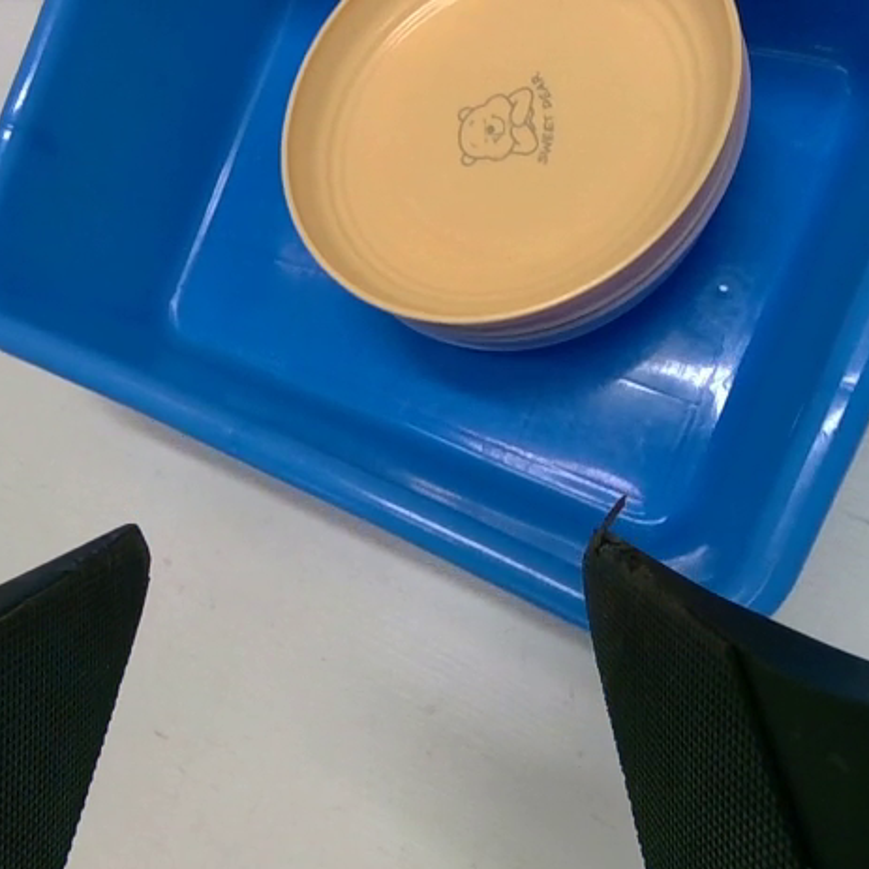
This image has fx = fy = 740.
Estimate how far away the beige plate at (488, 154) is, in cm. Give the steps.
Real size ≈ 18.6 cm
Opposite edges: (284, 162), (714, 162)
Size in pixels = 714 - 284 = 430 px
Depth = focal length · real size / size in pixels = 740 · 18.6 / 430 = 32.0 cm
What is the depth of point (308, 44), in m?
0.440
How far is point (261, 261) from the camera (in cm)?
43.7
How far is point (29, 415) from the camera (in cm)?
49.5
